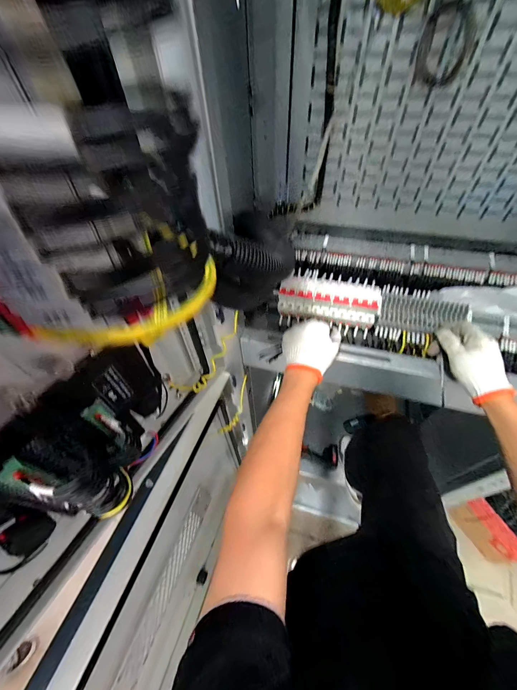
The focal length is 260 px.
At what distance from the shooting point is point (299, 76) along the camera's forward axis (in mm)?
472

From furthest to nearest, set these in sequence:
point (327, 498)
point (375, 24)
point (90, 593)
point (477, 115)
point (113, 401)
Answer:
point (327, 498) > point (477, 115) > point (375, 24) > point (90, 593) > point (113, 401)

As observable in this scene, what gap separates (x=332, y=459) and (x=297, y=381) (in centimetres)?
82.8

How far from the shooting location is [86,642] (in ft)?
1.073

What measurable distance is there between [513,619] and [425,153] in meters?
2.200

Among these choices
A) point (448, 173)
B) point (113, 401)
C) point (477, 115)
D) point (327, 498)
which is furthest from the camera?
point (327, 498)

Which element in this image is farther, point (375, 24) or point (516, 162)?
point (516, 162)

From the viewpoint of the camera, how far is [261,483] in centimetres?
33.4

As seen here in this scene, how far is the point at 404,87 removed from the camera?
1.453 ft

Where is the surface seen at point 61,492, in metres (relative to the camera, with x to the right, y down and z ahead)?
(-0.189, 0.141, 0.254)

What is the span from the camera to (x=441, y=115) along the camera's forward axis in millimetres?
457

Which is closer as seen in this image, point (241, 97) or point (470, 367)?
point (470, 367)

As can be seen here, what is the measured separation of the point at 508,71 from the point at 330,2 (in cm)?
29.2

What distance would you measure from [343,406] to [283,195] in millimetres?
954

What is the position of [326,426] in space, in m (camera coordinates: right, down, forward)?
(0.331, 0.395, 1.286)

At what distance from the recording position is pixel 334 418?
1.280 m

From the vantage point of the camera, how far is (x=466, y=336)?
447mm

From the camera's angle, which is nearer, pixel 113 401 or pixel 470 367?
pixel 113 401

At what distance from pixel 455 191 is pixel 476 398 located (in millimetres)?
409

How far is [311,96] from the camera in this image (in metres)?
0.486

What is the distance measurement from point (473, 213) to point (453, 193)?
2.46 inches

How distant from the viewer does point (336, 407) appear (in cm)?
127.9

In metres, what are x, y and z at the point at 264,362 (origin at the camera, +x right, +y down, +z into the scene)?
(0.012, 0.037, 0.549)
